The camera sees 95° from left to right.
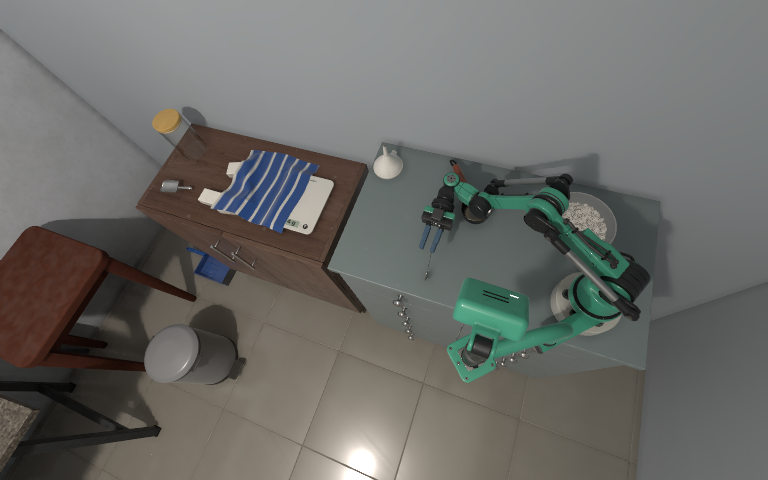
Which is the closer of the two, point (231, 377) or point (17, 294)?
point (17, 294)

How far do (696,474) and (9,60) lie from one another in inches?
114.59

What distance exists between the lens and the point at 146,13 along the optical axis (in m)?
0.99

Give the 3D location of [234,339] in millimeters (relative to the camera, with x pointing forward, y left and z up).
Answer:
(1920, 810, -539)

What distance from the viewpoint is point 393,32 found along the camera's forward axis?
772 millimetres

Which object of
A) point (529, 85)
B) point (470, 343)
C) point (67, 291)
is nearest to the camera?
point (470, 343)

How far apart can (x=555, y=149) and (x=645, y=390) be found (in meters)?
1.33

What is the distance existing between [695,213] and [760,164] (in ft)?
0.72

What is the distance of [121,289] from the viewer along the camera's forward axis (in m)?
2.11

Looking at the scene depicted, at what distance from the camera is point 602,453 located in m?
1.52

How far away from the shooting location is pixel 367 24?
77.6cm

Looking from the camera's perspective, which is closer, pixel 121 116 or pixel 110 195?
pixel 121 116

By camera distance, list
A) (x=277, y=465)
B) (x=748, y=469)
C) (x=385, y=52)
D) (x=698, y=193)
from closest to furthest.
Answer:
(x=385, y=52), (x=698, y=193), (x=748, y=469), (x=277, y=465)

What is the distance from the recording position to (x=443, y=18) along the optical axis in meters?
0.70

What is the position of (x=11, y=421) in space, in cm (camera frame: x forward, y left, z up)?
(112.7, 118.6, -57.8)

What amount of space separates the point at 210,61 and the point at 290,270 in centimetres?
75.2

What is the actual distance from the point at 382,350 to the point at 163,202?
1.18 m

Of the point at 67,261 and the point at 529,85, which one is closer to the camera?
the point at 529,85

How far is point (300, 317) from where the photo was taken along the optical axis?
1922 mm

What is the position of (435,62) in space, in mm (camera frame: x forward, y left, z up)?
(804, -117, 403)

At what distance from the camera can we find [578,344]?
0.83 meters

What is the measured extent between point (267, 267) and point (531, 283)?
3.516 feet

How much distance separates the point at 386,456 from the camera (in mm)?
1612
